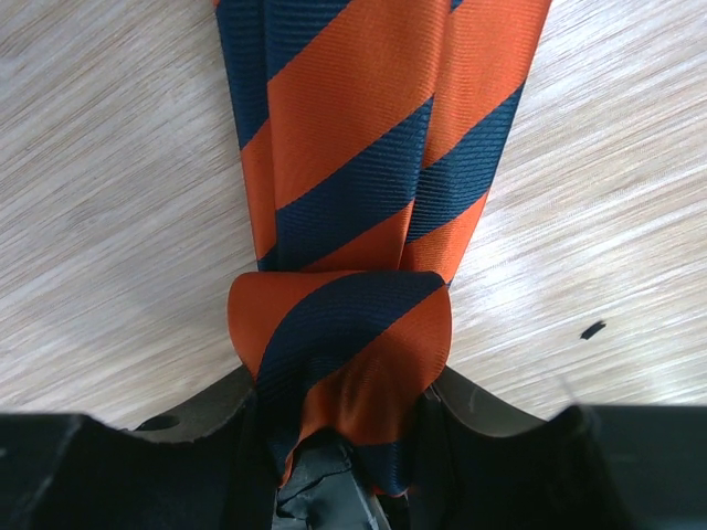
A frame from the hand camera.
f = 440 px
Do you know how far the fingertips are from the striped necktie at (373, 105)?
8.5 cm
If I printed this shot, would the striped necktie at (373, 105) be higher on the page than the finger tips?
yes
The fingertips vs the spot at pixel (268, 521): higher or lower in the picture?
higher
